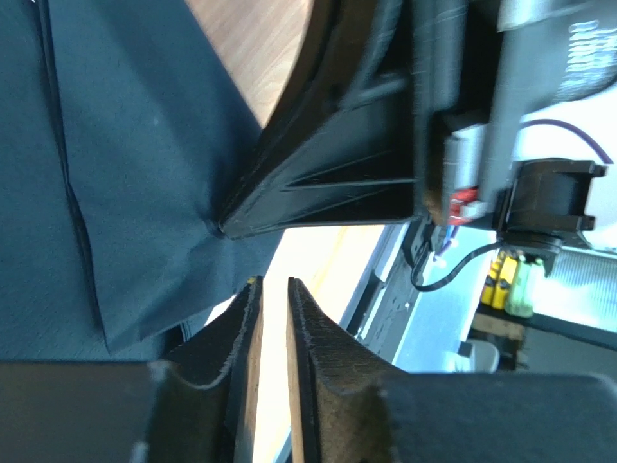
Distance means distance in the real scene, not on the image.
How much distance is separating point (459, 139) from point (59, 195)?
0.123 metres

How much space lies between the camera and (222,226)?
0.564ft

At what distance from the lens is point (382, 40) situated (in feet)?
0.341

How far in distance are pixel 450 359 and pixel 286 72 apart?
715mm

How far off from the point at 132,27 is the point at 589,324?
4.770m

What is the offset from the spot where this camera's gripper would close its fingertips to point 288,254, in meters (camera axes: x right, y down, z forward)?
(0.000, -0.007, 0.100)

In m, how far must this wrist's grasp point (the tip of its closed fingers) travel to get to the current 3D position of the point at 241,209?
0.035

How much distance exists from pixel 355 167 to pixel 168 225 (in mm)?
77

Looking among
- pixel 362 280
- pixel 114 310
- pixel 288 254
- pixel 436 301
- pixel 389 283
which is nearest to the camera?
pixel 114 310

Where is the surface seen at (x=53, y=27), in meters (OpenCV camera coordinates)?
(-0.073, -0.059, 0.114)

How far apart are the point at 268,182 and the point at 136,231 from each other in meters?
0.053

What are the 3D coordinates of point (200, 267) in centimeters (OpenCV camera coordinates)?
(-4.9, 1.6, 18.4)

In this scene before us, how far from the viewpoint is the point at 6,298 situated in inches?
4.59

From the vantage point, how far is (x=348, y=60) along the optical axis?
116 millimetres

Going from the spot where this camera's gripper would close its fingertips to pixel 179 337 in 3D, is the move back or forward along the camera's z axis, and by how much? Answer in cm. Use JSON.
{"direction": "forward", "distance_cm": 3.4}

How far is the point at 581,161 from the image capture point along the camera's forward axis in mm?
386

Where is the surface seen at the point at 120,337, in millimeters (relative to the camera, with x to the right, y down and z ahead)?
(-72, 41, 154)

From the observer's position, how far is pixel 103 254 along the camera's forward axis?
0.466 ft

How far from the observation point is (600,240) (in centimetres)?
37.4

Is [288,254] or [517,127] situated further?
[288,254]

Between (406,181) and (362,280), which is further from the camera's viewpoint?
(362,280)

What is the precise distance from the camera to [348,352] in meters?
0.084

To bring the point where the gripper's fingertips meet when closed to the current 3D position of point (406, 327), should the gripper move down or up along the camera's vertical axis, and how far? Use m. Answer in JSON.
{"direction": "down", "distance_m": 0.089}

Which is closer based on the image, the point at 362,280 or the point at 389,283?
the point at 362,280

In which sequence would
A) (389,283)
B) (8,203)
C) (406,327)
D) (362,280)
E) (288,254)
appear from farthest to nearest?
(406,327)
(389,283)
(362,280)
(288,254)
(8,203)

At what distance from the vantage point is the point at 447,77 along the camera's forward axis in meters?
0.115

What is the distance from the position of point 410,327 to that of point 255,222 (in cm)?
37.3
